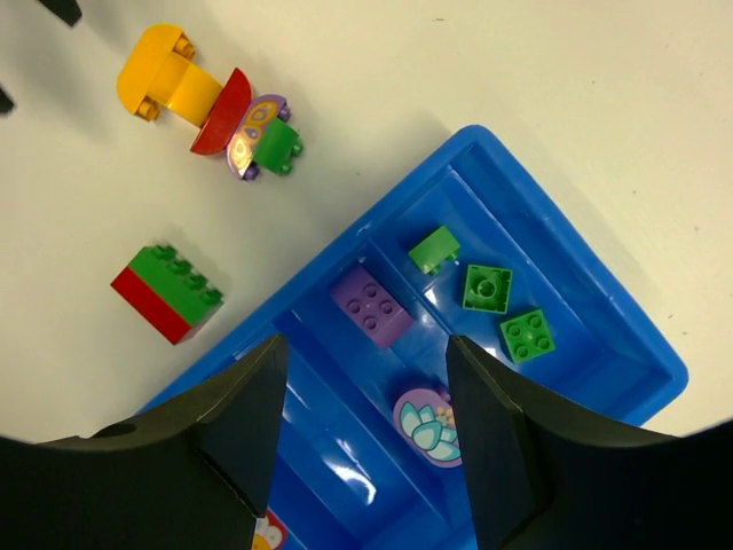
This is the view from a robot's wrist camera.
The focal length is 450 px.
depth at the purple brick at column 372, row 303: 31.9 cm
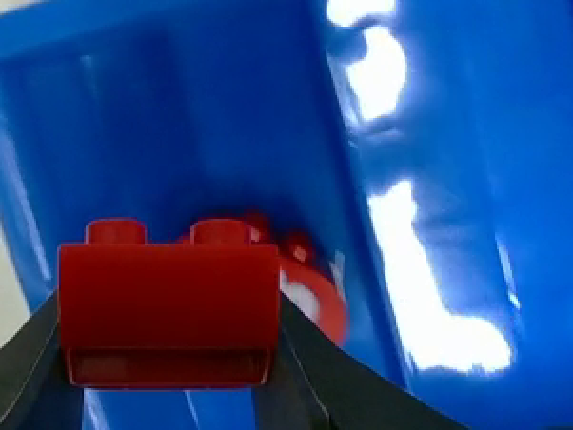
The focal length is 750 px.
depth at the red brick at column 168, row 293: 10.8 cm
